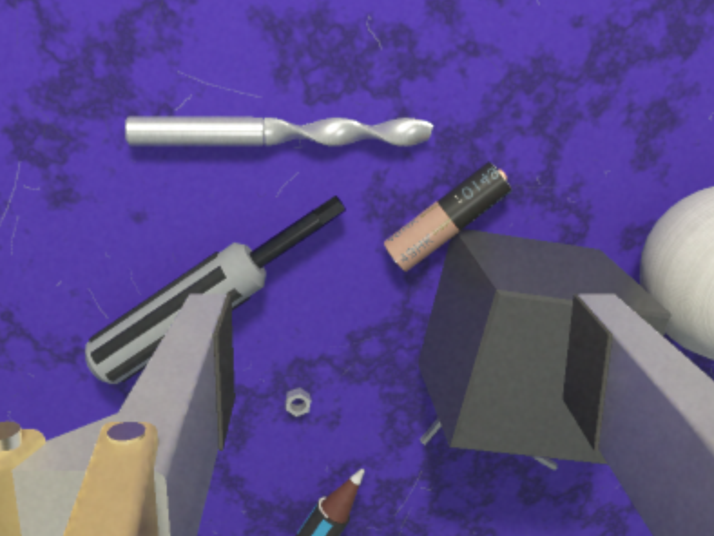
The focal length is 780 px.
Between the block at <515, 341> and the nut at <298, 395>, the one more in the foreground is the block.
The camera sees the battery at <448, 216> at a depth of 29.0 cm.
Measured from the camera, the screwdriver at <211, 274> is 28.3 cm away.
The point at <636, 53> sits 29.0 cm from the camera.
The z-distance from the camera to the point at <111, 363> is 29.0 cm.
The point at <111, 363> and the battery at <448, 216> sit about 13.7 cm from each other.
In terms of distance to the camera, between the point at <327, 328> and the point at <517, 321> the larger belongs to the point at <327, 328>.
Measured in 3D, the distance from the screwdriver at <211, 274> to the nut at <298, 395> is 7.1 cm.
